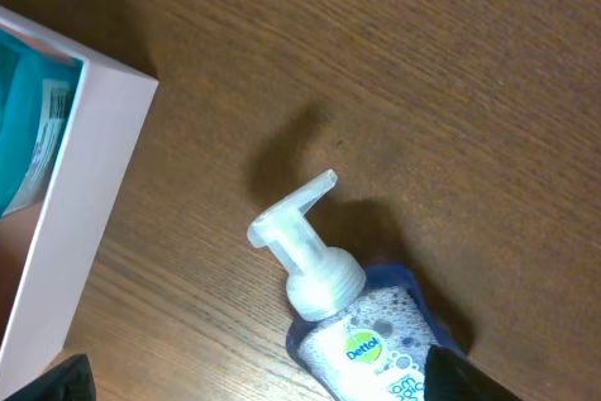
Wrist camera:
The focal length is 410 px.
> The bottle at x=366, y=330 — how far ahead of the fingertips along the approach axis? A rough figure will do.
Around 4 in to go.
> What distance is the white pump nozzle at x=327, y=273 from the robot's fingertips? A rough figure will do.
That's about 5 in.
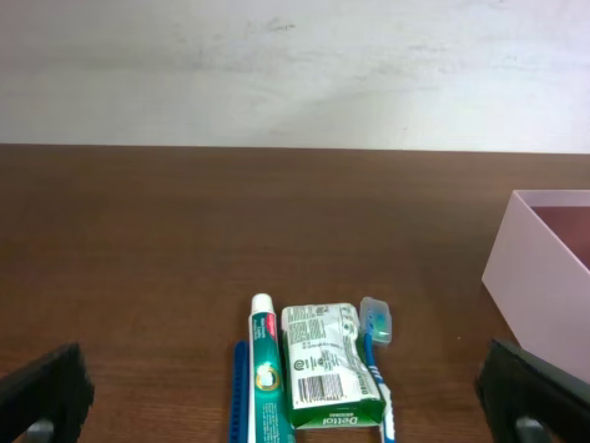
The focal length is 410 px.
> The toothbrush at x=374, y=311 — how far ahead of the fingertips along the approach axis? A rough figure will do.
Around 7 in to go.
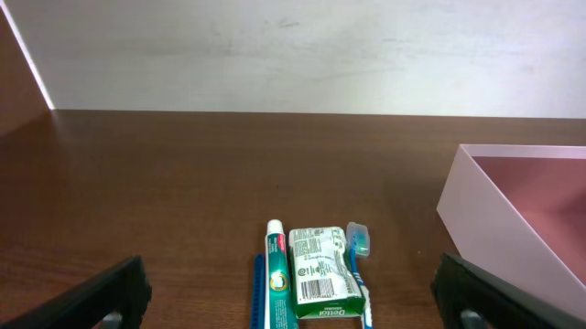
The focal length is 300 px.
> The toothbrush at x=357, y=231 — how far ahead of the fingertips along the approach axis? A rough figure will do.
Around 7 in to go.
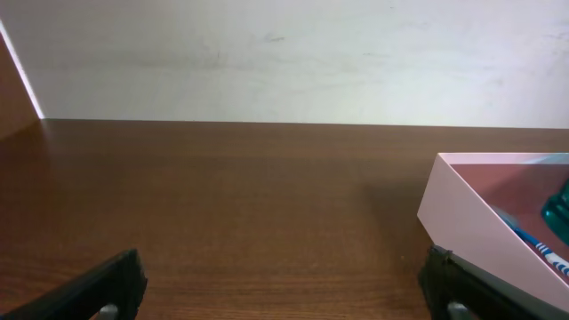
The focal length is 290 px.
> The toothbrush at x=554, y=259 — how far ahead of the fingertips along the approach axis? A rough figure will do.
Around 6 in to go.
